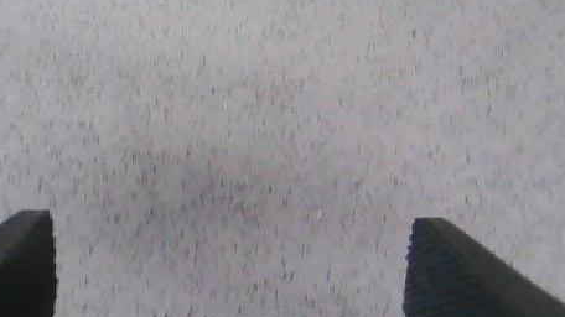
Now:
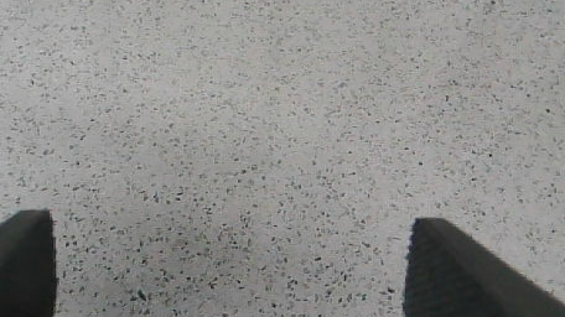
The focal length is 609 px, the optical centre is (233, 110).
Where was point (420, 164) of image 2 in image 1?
hidden
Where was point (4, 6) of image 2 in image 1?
[10, 101]
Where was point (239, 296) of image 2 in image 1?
out of view
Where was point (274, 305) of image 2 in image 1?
out of view
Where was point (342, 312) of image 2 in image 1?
out of view
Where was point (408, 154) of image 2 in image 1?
hidden
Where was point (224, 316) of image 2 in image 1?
out of view
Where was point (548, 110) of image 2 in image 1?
out of view
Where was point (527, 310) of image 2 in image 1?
on the gripper
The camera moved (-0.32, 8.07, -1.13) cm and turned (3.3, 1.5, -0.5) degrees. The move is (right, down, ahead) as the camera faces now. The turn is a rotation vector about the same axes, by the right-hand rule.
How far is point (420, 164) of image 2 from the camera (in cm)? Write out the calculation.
In image 1: hidden, so can't triangulate
Estimated depth ≈ 33.8 cm
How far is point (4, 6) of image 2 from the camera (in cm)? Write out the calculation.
In image 1: (10, 101)
Lens distortion: small
Corrected for the turn = (10, 101) rotated by (-3.3, -1.5, 0.5) degrees = (-8, 134)
Parallax in y = 134 - 6 = 128 px
Pixels from centre = 134 - 110 = 24 px
Depth = (focal length × move down - pixels from centre × move ahead) / parallax = (609 × 8.07 - 24 × (-1.13)) / 128 = (4914.63 - (-27.12)) / 128 = 4941.75 / 128 = 38.6 cm
